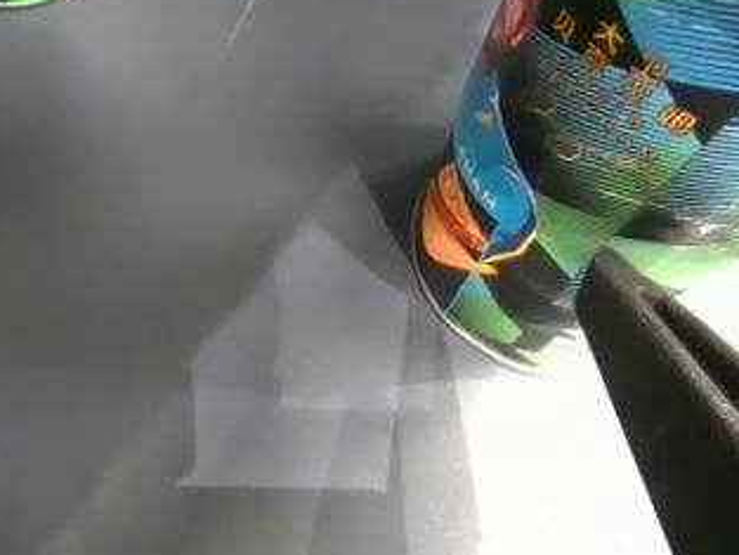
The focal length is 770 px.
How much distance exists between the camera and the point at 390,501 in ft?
0.542

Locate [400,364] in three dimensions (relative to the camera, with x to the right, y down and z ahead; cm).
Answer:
(0.6, 1.9, 17.4)

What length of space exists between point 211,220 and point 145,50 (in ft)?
0.162

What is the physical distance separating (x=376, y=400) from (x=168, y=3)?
11.2 centimetres

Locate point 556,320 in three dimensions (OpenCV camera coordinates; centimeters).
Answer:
(3.5, 0.8, 15.7)

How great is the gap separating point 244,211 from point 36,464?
0.072 metres

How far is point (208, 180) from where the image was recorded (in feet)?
0.582

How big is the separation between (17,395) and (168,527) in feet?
0.141

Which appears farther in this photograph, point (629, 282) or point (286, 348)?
point (286, 348)

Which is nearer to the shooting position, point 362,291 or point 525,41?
point 525,41

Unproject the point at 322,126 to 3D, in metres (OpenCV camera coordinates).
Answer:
(-0.012, -0.036, 0.187)

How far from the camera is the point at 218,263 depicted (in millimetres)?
171

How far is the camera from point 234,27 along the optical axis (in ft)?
0.632

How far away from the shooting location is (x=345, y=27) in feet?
0.644

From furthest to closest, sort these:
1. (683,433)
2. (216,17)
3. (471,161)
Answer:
1. (216,17)
2. (471,161)
3. (683,433)

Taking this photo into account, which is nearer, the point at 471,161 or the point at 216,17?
the point at 471,161

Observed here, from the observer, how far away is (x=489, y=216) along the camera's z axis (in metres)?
0.146

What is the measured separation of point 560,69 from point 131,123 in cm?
10.6

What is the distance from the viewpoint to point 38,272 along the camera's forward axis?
164 millimetres

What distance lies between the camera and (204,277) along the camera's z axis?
170mm

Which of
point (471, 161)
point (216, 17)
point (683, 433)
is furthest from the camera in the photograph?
point (216, 17)

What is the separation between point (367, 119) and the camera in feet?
0.620

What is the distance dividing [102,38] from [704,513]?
0.164 metres
